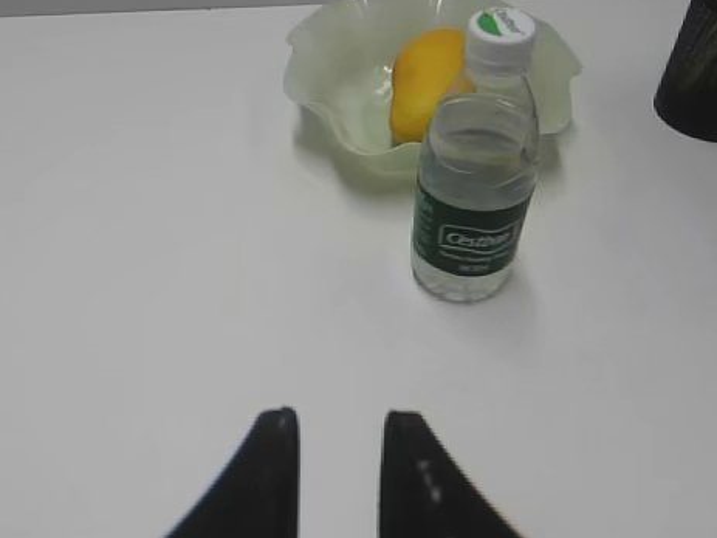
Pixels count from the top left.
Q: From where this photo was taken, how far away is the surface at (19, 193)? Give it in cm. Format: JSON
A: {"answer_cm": 51.6}
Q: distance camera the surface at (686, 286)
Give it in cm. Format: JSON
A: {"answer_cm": 48.1}
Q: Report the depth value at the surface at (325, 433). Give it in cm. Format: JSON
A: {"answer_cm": 40.0}
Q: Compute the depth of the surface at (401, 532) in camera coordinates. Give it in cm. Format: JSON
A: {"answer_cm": 9.6}
